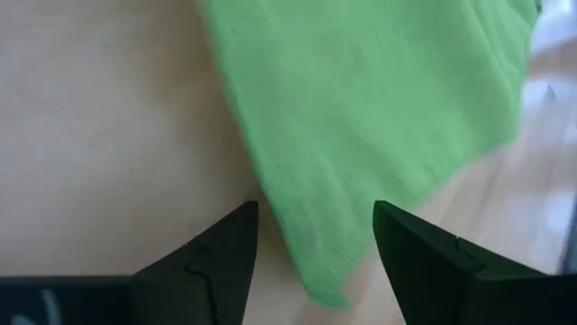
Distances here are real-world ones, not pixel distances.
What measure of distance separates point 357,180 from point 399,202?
0.031m

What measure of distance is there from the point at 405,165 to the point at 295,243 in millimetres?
78

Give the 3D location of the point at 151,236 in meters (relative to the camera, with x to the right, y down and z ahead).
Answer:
(-0.045, 0.023, 0.094)

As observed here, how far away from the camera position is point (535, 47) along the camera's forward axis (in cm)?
27.0

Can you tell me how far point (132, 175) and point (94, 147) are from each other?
14 mm

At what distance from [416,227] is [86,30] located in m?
0.118

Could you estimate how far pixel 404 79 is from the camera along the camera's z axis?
167 mm

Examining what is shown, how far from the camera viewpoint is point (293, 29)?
130 millimetres

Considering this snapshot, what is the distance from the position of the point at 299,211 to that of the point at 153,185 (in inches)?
2.19

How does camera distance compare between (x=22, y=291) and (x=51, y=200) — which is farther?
(x=51, y=200)

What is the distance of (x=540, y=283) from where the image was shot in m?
0.043

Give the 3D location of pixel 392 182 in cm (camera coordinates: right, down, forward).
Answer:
(5.2, 0.9, 15.0)

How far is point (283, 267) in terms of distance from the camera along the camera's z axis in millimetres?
115

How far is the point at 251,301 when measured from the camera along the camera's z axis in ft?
0.352

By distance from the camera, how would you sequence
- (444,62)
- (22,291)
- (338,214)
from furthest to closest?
1. (444,62)
2. (338,214)
3. (22,291)

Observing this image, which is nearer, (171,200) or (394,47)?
(171,200)

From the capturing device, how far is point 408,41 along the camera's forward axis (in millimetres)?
174

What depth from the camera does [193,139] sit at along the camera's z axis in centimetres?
10.4

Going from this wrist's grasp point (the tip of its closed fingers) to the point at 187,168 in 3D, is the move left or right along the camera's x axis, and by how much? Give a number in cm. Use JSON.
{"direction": "left", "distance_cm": 4.6}

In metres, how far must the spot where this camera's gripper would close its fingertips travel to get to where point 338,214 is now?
0.023

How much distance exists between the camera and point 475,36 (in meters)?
0.204

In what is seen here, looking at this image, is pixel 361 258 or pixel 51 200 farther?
pixel 361 258

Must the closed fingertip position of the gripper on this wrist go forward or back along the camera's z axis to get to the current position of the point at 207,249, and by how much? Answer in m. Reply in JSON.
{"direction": "back", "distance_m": 0.041}

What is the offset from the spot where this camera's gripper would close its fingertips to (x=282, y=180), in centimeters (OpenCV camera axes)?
(-1.3, -1.3, 0.8)

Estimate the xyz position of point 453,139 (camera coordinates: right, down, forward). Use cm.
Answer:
(10.3, -1.6, 18.3)

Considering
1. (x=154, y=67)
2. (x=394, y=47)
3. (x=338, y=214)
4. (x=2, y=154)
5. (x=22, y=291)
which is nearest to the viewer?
(x=22, y=291)
